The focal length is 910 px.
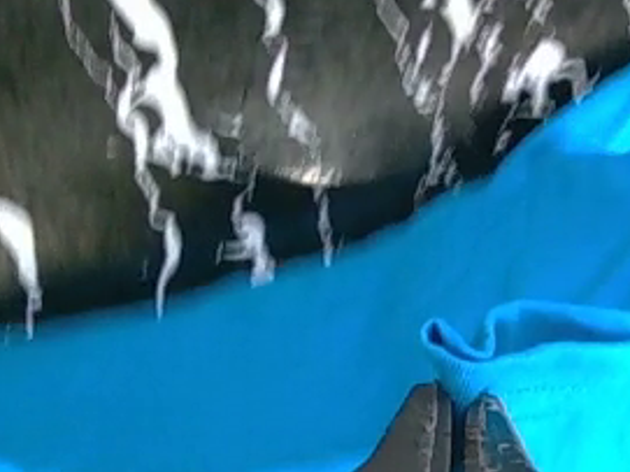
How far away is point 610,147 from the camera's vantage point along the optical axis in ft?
1.026

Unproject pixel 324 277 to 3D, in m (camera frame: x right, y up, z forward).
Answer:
(0.004, -0.014, 0.304)

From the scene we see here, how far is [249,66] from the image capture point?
0.981 feet

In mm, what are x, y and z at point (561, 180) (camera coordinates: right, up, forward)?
(83, 19, 299)

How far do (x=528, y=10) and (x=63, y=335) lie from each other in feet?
0.617

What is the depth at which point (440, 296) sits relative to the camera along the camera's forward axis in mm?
282

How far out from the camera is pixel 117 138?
294mm

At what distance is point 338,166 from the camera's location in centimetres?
30.9

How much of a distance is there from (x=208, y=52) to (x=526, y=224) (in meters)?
0.114

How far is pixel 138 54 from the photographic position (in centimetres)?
29.2

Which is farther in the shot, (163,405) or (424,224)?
(424,224)

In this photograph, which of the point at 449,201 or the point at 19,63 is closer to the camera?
the point at 19,63

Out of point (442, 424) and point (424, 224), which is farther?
point (424, 224)

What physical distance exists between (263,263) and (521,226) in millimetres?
86

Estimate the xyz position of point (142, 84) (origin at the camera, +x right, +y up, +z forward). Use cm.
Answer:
(-5.1, 4.6, 29.3)

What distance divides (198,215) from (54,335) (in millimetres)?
58

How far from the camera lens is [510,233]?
289mm

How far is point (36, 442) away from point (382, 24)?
0.168 metres

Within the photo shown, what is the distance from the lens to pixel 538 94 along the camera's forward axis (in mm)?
319

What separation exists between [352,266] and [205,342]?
54 millimetres

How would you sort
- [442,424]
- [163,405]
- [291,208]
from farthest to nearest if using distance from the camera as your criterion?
[291,208] > [163,405] > [442,424]

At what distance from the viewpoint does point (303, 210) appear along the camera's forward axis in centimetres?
30.8

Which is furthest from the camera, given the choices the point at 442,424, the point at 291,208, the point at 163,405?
the point at 291,208
